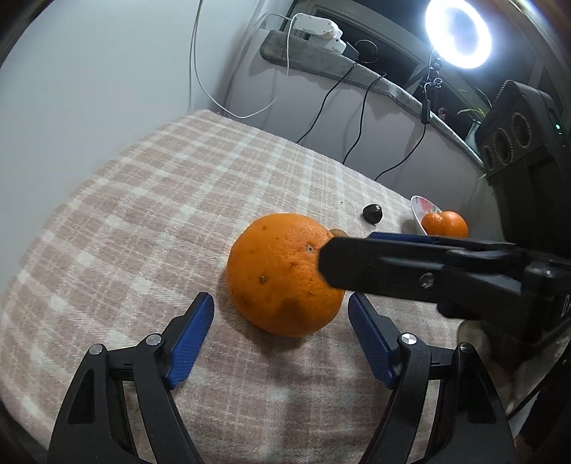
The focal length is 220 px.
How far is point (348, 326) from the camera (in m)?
0.149
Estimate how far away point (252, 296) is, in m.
0.105
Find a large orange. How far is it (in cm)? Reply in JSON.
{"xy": [276, 286], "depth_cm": 10.1}
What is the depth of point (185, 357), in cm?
7.3
